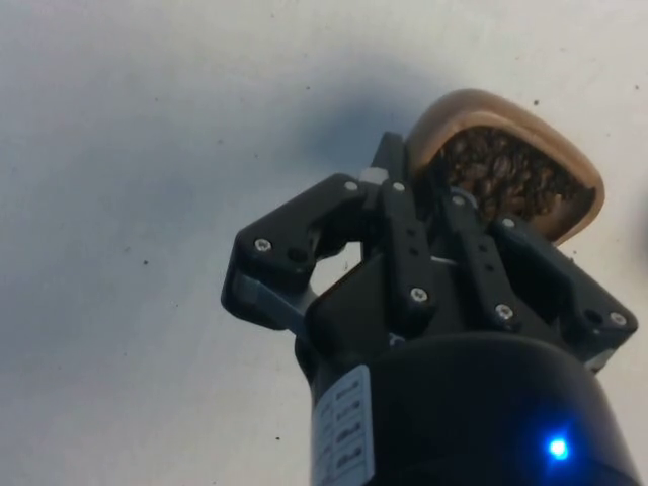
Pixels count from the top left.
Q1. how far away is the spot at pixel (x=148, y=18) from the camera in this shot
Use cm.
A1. approx. 28.3 cm

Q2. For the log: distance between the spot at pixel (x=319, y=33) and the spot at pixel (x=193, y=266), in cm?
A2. approx. 15.0 cm

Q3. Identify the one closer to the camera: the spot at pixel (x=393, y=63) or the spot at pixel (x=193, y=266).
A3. the spot at pixel (x=393, y=63)

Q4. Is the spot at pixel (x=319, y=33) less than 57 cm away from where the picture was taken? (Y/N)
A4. Y

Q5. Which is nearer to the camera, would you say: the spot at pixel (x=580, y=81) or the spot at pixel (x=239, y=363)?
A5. the spot at pixel (x=580, y=81)

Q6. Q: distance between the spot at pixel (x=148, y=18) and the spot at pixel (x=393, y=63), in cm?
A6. approx. 11.7 cm

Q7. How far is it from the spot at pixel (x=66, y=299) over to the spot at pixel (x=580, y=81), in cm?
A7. approx. 30.9 cm

